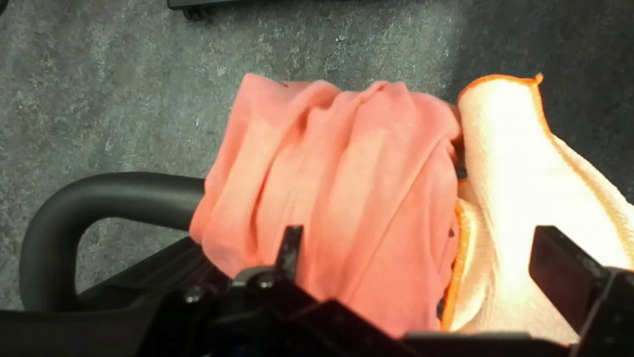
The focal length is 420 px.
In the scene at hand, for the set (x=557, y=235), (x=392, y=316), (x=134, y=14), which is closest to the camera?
(x=557, y=235)

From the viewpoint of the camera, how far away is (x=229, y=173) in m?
0.195

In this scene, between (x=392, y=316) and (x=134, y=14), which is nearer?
(x=392, y=316)

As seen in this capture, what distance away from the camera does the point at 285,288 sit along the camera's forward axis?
0.112 metres

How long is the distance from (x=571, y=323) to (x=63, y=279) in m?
0.240

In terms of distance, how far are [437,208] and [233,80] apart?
2.493 ft

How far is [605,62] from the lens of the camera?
2.650 feet

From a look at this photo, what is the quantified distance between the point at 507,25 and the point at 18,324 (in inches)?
35.03

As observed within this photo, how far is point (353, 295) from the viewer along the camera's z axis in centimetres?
17.1

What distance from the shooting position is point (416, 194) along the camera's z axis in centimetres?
18.4

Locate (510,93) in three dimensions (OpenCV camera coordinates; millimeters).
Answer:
(111, -49, 236)

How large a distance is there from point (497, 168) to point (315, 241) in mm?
101

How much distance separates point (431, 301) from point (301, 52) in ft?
2.472

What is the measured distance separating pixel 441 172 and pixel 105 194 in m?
0.162

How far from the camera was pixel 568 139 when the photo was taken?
821 mm

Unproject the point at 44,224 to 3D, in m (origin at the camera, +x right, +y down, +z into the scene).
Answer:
(-0.135, 0.023, 0.213)

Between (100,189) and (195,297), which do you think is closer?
(195,297)

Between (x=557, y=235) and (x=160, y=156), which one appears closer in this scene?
(x=557, y=235)

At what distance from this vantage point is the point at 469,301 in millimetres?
194

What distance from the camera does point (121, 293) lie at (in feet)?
0.911

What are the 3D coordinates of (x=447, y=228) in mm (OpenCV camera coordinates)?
(58, 22, 184)

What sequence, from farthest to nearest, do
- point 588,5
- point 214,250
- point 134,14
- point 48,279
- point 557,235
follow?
point 134,14
point 588,5
point 48,279
point 214,250
point 557,235

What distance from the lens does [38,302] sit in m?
0.225
